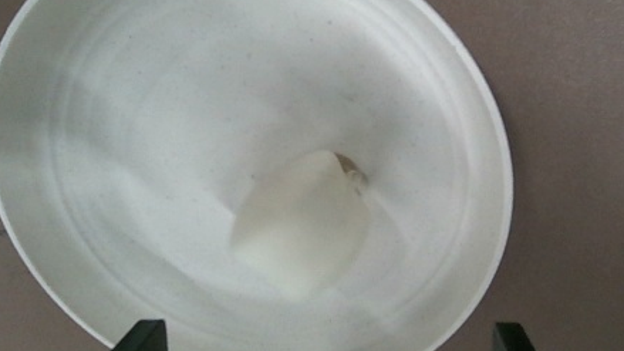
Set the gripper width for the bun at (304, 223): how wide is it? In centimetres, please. roughly 4.9 centimetres
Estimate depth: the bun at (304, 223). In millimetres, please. Roughly 211 millimetres from the viewpoint.
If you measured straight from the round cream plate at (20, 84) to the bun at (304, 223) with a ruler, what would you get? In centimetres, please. Straight line: 11.5 centimetres.
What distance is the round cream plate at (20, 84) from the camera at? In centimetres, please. 19.8 centimetres or so.
